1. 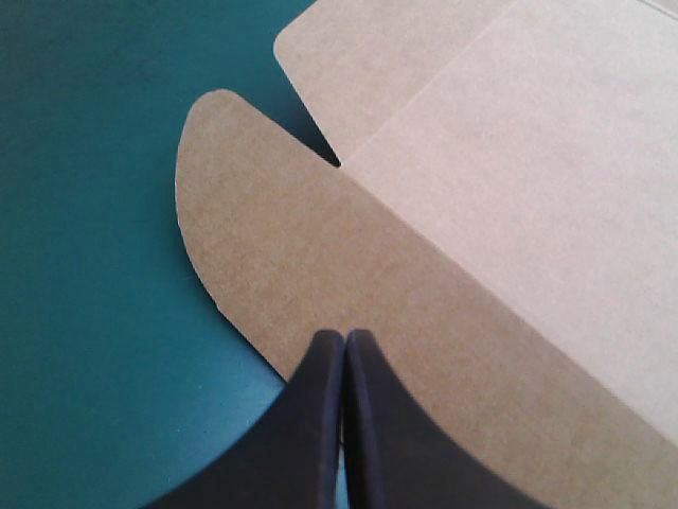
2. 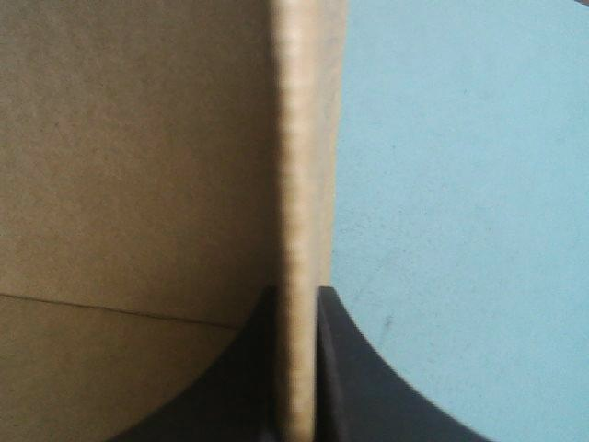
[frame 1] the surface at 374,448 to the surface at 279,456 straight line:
0.013 meters
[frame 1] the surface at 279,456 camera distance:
0.071 meters
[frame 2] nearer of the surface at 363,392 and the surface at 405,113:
the surface at 363,392
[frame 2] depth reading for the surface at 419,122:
0.400 meters
